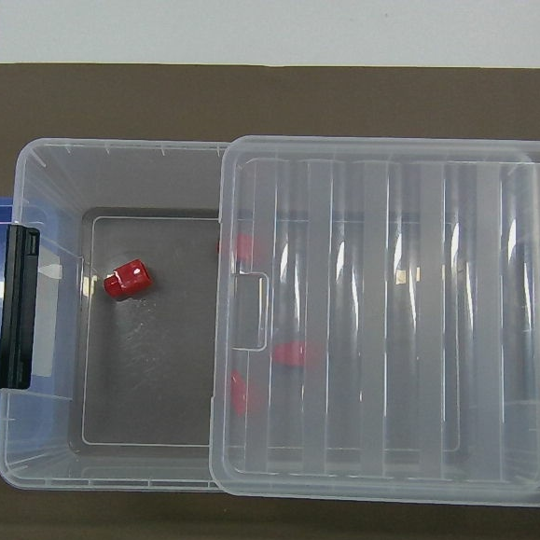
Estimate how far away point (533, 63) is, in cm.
89.8
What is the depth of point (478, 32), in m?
0.91
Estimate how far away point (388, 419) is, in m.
0.67
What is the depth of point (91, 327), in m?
0.85
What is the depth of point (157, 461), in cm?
83.9
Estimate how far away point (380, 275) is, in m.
0.69
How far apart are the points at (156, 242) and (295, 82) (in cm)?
29.7
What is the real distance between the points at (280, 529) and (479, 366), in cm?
33.8
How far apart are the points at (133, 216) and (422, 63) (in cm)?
45.8
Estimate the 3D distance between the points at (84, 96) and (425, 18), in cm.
49.7
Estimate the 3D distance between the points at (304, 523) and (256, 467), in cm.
20.7
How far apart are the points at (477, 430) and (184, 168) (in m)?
0.52
